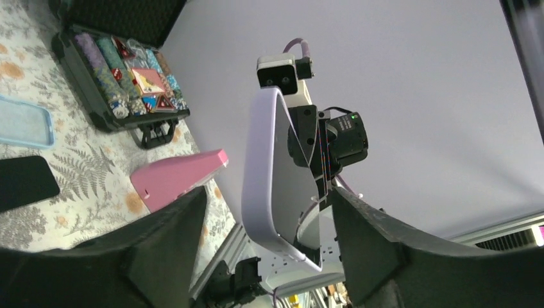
Question: Say the depth of the surface at (70, 44).
Answer: 518 mm

Question: How far back from the lens is the surface at (267, 291)?
Answer: 625 mm

Question: What distance separates the surface at (287, 241) from the camera?
Answer: 125 mm

Question: Which is the more distant of the surface at (353, 63) and the surface at (16, 61)?
Answer: The surface at (353, 63)

Question: Tell me the distance from the viewpoint to the surface at (445, 66).
Answer: 761 mm

Question: In this picture, how far from the camera is the surface at (508, 179)?
Answer: 799 mm

Question: How distant is the surface at (267, 291) from the surface at (70, 44)?
Answer: 648 mm

